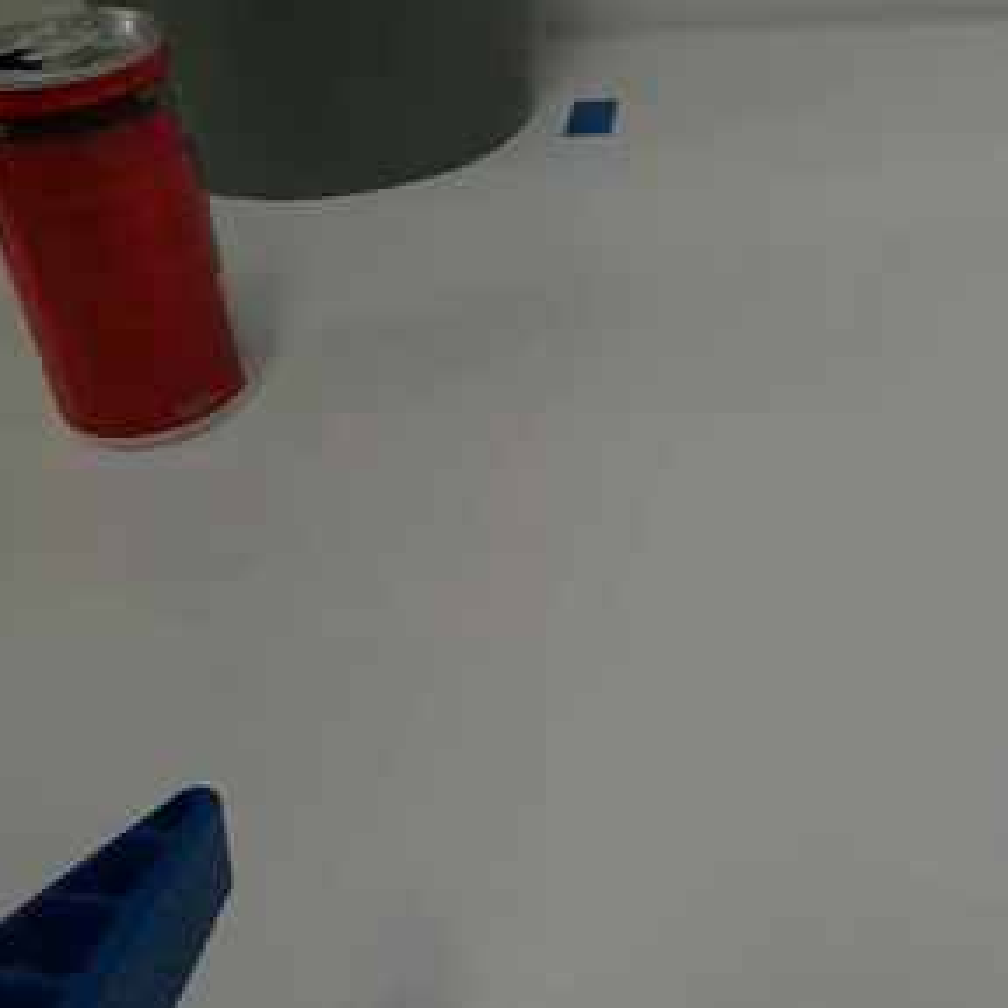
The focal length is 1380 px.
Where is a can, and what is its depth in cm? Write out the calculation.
Position in the image: (103, 222)
Edge pixels: (39, 17), (160, 438)
Apparent span = √((160 - 39)² + (438 - 17)²) = 438 px
Real span ≈ 11.3 cm
Depth = focal length · real span / apparent span = 1380 · 11.3 / 438 = 35.6 cm
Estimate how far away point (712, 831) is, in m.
0.257
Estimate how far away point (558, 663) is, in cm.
29.7
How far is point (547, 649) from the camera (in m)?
0.300
